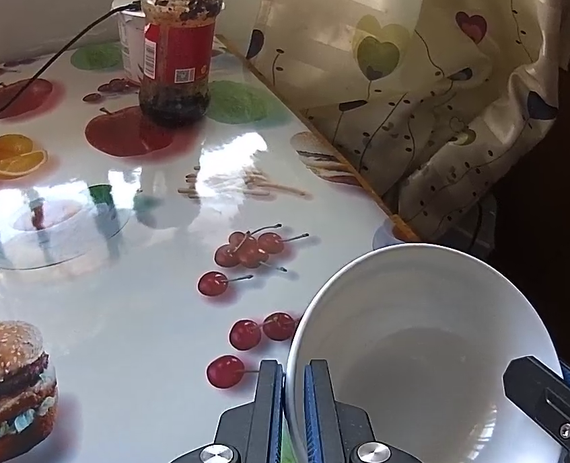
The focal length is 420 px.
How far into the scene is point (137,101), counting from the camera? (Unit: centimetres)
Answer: 37.7 centimetres
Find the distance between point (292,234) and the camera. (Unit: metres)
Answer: 0.289 metres
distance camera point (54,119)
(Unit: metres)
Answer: 0.336 metres
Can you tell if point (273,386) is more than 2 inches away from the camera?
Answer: yes
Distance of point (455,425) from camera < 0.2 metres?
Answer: yes
